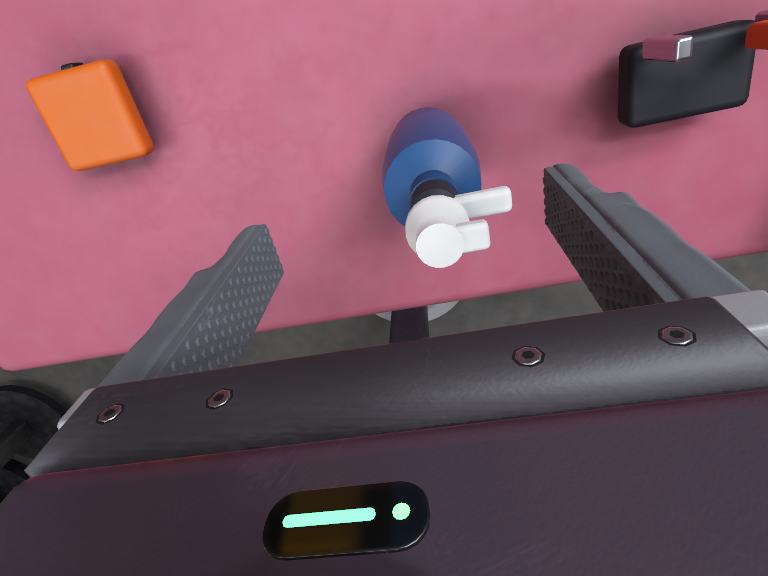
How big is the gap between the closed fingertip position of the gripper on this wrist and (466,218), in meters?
0.083

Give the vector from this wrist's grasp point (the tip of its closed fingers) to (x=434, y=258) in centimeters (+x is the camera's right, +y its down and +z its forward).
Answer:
(2.0, 1.0, 6.3)

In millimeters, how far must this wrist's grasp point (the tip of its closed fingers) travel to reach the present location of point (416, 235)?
67

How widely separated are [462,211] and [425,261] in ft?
0.120

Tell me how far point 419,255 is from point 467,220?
0.036 metres

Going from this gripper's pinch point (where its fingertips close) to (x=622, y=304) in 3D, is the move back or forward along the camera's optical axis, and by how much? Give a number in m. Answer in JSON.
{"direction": "back", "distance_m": 0.073}

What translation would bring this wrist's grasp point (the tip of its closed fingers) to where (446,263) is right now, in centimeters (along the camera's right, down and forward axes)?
(2.6, 1.3, 6.4)

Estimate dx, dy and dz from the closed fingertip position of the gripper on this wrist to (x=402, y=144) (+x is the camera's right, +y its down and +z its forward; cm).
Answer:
(0.6, -8.0, 15.0)

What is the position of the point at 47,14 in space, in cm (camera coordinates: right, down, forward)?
(-32.1, -26.1, 43.1)

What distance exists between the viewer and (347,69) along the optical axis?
43.9 centimetres

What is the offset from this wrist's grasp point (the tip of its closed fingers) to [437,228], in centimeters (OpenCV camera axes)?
(2.0, -0.5, 5.5)

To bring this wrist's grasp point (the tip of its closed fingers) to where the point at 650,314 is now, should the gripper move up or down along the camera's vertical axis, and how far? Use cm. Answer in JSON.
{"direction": "down", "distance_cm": 3.0}

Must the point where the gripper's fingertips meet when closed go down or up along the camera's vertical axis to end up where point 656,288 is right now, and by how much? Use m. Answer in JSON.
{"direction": "down", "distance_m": 0.026}

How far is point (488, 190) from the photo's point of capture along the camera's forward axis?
11.04 inches

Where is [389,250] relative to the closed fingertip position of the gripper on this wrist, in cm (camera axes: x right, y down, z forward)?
(-0.2, -1.8, 34.6)

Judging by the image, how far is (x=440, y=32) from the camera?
420mm

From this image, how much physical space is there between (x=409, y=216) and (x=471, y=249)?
4.1 centimetres

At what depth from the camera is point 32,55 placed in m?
0.449

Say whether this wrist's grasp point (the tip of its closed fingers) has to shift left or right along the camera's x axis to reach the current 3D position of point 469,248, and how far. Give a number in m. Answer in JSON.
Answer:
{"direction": "right", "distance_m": 0.038}

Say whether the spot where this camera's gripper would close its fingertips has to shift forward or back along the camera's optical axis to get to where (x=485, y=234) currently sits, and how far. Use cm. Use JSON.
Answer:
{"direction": "forward", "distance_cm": 5.6}
